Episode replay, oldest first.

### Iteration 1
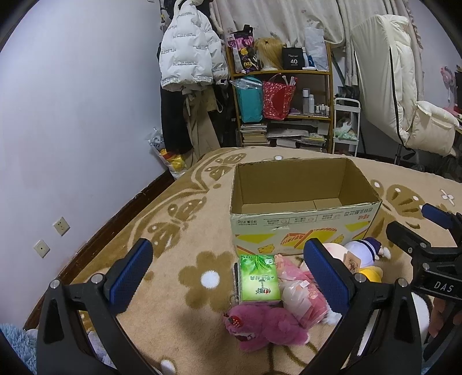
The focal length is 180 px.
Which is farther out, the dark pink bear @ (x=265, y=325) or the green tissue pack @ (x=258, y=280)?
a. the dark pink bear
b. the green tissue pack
b.
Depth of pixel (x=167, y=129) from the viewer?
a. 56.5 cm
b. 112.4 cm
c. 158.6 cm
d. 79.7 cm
b.
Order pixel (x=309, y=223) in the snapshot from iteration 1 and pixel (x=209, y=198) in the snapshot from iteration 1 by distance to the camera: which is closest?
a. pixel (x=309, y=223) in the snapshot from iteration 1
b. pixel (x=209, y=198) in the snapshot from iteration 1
a.

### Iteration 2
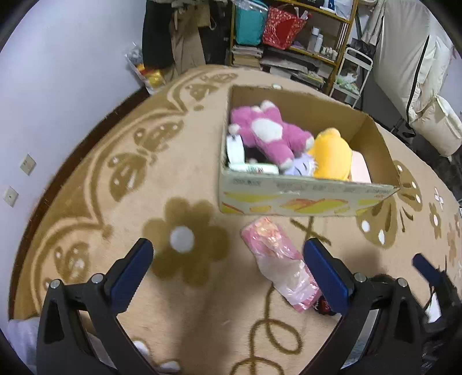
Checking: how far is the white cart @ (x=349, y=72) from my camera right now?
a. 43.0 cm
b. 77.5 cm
b.
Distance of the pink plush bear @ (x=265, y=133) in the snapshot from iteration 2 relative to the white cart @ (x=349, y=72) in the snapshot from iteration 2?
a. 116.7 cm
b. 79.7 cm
a.
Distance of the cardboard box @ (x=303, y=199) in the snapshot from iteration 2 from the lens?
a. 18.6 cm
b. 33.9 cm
a.
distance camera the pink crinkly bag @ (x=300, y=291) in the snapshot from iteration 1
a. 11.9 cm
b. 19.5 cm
b.
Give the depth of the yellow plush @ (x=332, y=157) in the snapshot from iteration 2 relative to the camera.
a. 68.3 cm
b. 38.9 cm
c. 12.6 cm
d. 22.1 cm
d.
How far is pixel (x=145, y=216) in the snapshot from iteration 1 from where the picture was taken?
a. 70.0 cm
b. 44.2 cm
b.
